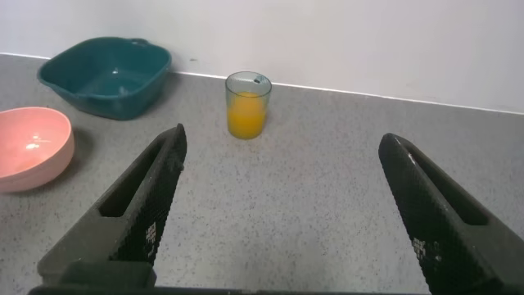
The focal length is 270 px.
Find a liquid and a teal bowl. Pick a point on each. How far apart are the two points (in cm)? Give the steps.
Liquid: at (246, 107), depth: about 47.4 cm
Teal bowl: at (106, 74), depth: about 61.8 cm
Difference in the image plane: about 35.0 cm
Depth difference = 61.8 - 47.4 = 14.4 cm
Straight-line distance = sqrt(difference in the image plane^2 + depth difference^2) = sqrt(35.0^2 + 14.4^2) = 37.8 cm
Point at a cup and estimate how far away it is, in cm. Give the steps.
Position in the image: (248, 86)
Opposite edges: (248, 71), (248, 138)
Span in the image = 138 - 71 = 67 px
Physical span: about 13.1 cm
Distance from the camera = focal length * physical span / span in the image = 270 * 13.1 / 67 = 52.8 cm
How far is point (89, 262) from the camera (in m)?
0.06
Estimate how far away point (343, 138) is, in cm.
56.7
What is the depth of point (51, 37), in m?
0.63
